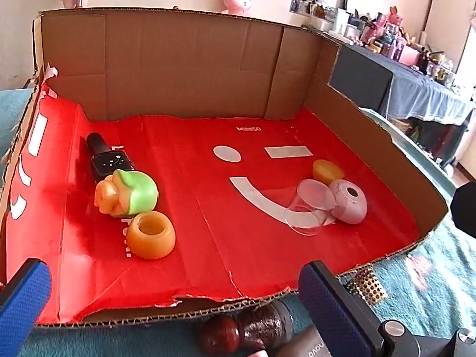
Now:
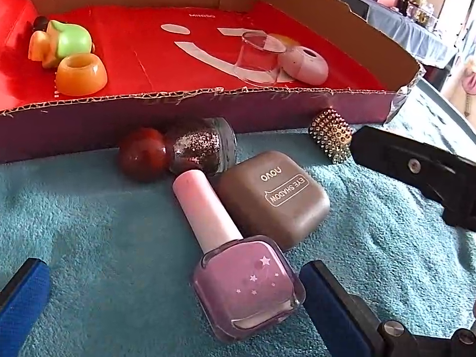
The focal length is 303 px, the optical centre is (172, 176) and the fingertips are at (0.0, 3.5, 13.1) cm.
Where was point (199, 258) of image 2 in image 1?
out of view
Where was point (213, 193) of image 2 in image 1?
out of view
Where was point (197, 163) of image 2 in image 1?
[262, 344]
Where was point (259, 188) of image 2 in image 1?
out of view
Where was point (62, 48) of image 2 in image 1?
[133, 207]
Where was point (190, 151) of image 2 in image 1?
[257, 334]
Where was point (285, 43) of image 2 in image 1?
[329, 174]
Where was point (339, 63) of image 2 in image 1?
[376, 193]
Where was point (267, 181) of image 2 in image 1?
out of view
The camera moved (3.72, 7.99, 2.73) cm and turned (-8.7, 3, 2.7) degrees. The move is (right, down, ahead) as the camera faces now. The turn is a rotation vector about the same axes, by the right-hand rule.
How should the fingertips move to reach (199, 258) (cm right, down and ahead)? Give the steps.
Match in image 1: out of view, so can't triangulate
Estimated depth ≈ 12.5 cm
Right of the camera = (x - centre x) × depth / focal length = (199 - 172) × 12.5 / 303 = 1.1 cm
Down from the camera = (y - centre y) × depth / focal length = (258 - 176) × 12.5 / 303 = 3.4 cm
From the fingertips = (right, down, depth) - fingertips = (1.1, 3.4, 12.5) - (0.0, 3.5, 13.1) = (1.1, -0.1, -0.6) cm
Between the fingers? yes
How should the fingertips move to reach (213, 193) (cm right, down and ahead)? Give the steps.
Match in image 1: out of view, so can't triangulate
Estimated depth ≈ 13.4 cm
Right of the camera = (x - centre x) × depth / focal length = (213 - 172) × 13.4 / 303 = 1.8 cm
Down from the camera = (y - centre y) × depth / focal length = (193 - 176) × 13.4 / 303 = 0.8 cm
From the fingertips = (right, down, depth) - fingertips = (1.8, 0.8, 13.4) - (0.0, 3.5, 13.1) = (1.8, -2.7, 0.3) cm
Between the fingers? no
